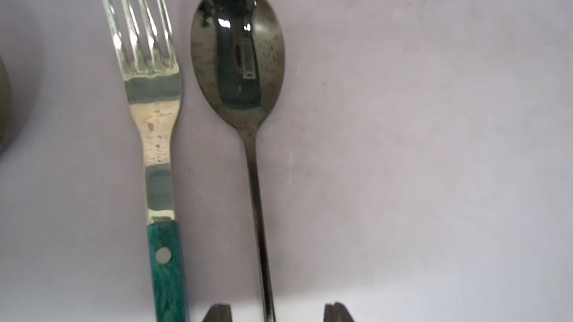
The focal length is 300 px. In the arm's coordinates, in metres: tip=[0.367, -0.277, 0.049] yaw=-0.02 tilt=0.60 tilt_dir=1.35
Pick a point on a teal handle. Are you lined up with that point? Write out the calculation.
Teal handle: at (162, 232)
Where the gripper would land if lowered straight down: (273, 280)
Offset right in the image ≈ -0.044 m
Offset up in the image ≈ 0.020 m
Image right, in the arm's axes = (cos(yaw), sin(yaw)) = (cos(-0.02), sin(-0.02)) = (1.000, -0.020)
Image up, in the arm's axes = (-sin(yaw), cos(yaw)) = (0.020, 1.000)
Move = offset right * image right + offset up * image up = -0.044 * (1.000, -0.020) + 0.020 * (0.020, 1.000) = (-0.044, 0.021) m
Target = tip + move = (0.367, -0.277) + (-0.044, 0.021) = (0.323, -0.256) m
Length of the move = sqrt((-0.044)^2 + 0.021^2) = 0.049 m
Lined up (within 0.02 m)? 0.049 >= 0.02, so no
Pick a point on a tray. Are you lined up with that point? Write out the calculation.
Tray: at (468, 196)
Where the gripper would land if lowered straight down: (273, 280)
Offset right in the image ≈ 0.093 m
Offset up in the image ≈ 0.032 m
Image right, in the arm's axes = (cos(yaw), sin(yaw)) = (cos(-0.02), sin(-0.02)) = (1.000, -0.020)
Image up, in the arm's axes = (-sin(yaw), cos(yaw)) = (0.020, 1.000)
Move = offset right * image right + offset up * image up = 0.093 * (1.000, -0.020) + 0.032 * (0.020, 1.000) = (0.094, 0.030) m
Target = tip + move = (0.367, -0.277) + (0.094, 0.030) = (0.461, -0.247) m
Length of the move = sqrt(0.094^2 + 0.030^2) = 0.099 m
Lined up (within 0.02 m)? 0.099 >= 0.02, so no
